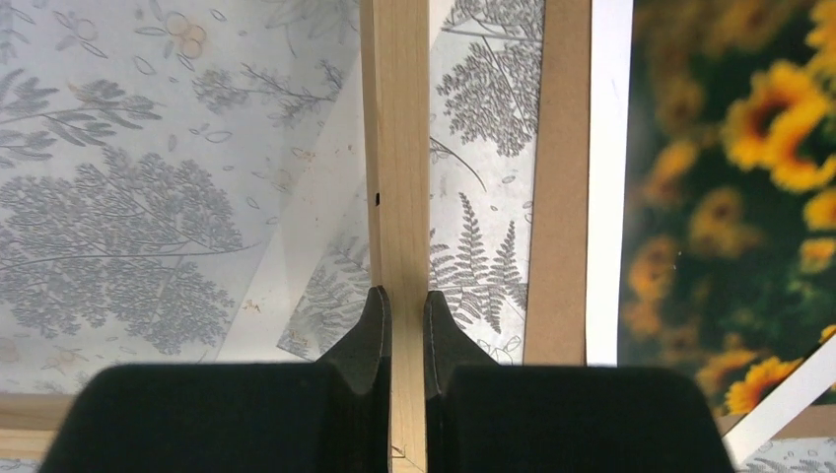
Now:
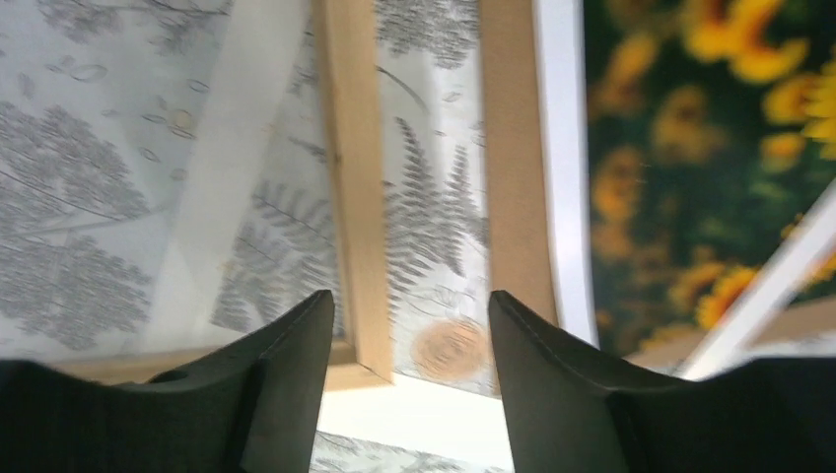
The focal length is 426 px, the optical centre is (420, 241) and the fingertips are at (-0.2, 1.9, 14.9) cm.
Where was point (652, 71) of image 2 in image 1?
[690, 173]
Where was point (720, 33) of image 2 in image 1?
[759, 146]
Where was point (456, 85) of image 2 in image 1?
[513, 170]
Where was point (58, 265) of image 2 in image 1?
[166, 283]
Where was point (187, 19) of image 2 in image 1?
[301, 102]
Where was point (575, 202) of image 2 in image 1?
[613, 280]
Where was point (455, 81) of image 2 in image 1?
[512, 167]
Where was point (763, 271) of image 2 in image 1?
[804, 366]
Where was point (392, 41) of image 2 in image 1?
[463, 131]
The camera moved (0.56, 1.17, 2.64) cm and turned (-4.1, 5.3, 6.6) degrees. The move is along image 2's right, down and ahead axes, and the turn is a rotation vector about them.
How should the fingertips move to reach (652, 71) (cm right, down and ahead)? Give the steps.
In image 1: (690, 173)
Lens distortion: small
With the camera's turn undone = (690, 173) rotated by (4.1, -5.3, -6.6) degrees = (631, 118)
Parallax in y = 118 - 71 = 47 px
Pixels from centre = 118 - 241 = -123 px
Depth = (focal length * move down - pixels from centre * move ahead) / parallax = (426 * 1.17 - (-123) * 2.64) / 47 = (498.42 - (-324.72)) / 47 = 823.14 / 47 = 17.5 cm
Right of the camera ~ 9.7 cm
Down from the camera ~ -7.1 cm
From the fingertips = (right, down, depth) - fingertips = (9.7, -7.1, 17.5) - (-0.2, 1.9, 14.9) = (9.9, -9.0, 2.6) cm
Would the fingertips close on that exact spot? no
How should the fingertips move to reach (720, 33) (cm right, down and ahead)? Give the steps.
In image 1: (759, 146)
Lens distortion: small
With the camera's turn undone = (759, 146) rotated by (4.1, -5.3, -6.6) degrees = (691, 86)
Parallax in y = 86 - 33 = 53 px
Pixels from centre = 86 - 241 = -155 px
Depth = (focal length * move down - pixels from centre * move ahead) / parallax = (426 * 1.17 - (-155) * 2.64) / 53 = (498.42 - (-409.2)) / 53 = 907.62 / 53 = 17.1 cm
Right of the camera ~ 12.2 cm
Down from the camera ~ -8.5 cm
From the fingertips = (right, down, depth) - fingertips = (12.2, -8.5, 17.1) - (-0.2, 1.9, 14.9) = (12.4, -10.4, 2.2) cm
Would the fingertips close on that exact spot? no
